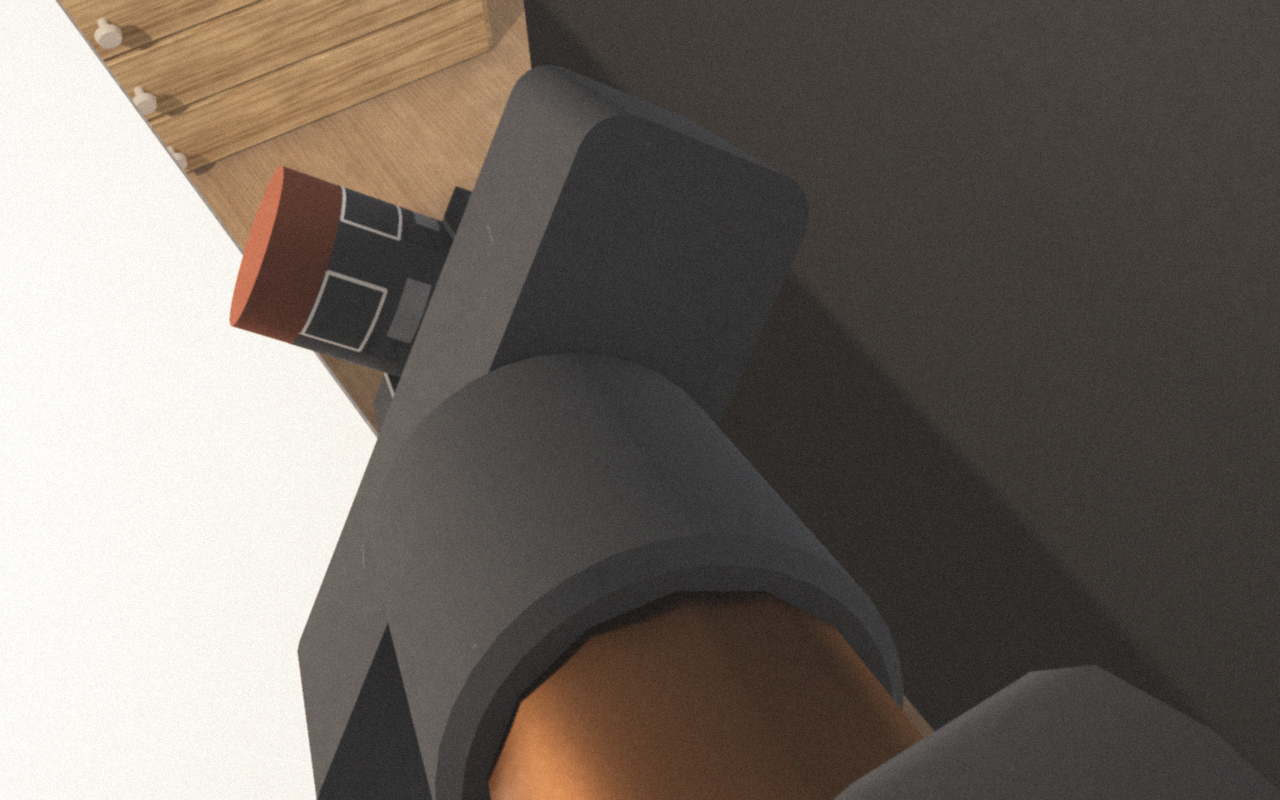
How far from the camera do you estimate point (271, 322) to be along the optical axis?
346 millimetres

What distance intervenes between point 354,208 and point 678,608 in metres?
0.20

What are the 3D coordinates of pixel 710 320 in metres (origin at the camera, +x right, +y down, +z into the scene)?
(0.013, -0.014, 0.252)

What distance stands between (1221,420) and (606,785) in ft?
2.15

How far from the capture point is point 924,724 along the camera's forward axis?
1.46 m

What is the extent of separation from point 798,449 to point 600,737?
1.16 m

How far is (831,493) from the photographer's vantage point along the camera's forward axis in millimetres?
1299

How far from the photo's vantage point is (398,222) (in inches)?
13.93

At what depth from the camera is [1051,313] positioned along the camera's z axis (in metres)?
0.81

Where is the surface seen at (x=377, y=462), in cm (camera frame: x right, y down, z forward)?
(-5.6, 1.3, 29.6)

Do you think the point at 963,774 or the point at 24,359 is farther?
the point at 24,359

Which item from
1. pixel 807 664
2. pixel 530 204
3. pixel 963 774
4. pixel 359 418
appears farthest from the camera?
pixel 359 418

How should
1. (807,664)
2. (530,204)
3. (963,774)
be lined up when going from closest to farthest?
(963,774)
(807,664)
(530,204)

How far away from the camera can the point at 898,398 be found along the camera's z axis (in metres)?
1.05

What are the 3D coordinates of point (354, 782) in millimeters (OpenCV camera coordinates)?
(-54, 73, 266)

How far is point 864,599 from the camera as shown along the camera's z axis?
0.19 metres

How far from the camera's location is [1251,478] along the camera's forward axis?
73.9 cm

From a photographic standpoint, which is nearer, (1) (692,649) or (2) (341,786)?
(1) (692,649)

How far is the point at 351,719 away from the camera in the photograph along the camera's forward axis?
26.1cm

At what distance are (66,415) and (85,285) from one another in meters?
0.08

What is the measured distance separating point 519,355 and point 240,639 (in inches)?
18.41

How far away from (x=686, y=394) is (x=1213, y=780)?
0.471ft
